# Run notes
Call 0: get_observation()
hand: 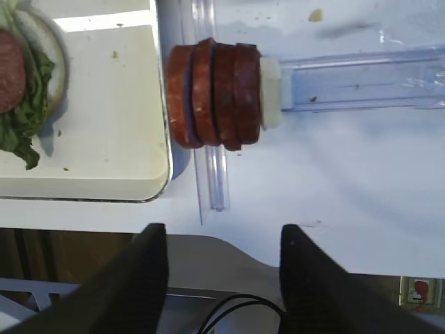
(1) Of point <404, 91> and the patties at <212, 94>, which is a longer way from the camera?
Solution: point <404, 91>
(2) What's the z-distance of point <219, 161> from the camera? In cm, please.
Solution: approx. 25.9 centimetres
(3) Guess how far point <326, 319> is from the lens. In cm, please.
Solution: approx. 7.2 centimetres
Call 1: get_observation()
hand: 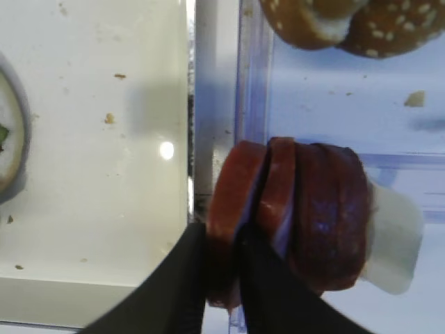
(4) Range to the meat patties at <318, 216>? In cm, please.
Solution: approx. 11.6 centimetres
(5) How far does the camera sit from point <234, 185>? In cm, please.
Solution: approx. 11.1 centimetres
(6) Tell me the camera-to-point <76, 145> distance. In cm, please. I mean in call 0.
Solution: approx. 28.0 centimetres
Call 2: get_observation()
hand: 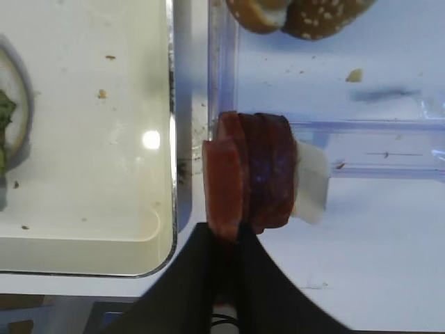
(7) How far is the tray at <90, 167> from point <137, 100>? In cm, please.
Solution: approx. 5.3 centimetres
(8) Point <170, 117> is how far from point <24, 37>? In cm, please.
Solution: approx. 9.2 centimetres
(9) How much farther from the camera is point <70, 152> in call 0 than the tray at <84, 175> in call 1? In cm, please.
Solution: 10.6 centimetres
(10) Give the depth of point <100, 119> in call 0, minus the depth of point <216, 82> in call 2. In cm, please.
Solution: 7.4 centimetres
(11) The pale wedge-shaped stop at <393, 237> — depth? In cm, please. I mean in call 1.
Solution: approx. 12.8 centimetres
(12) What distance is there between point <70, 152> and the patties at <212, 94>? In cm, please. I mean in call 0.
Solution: approx. 15.7 centimetres
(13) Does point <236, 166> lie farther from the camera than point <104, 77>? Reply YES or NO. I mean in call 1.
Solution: NO
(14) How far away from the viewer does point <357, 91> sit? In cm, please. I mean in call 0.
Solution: approx. 22.7 centimetres
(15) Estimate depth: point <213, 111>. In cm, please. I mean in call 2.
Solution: approx. 20.1 centimetres
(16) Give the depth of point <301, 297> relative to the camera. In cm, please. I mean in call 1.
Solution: approx. 7.4 centimetres
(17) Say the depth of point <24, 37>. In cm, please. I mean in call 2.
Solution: approx. 18.6 centimetres
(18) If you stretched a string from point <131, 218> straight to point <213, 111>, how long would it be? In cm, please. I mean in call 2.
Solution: approx. 9.0 centimetres
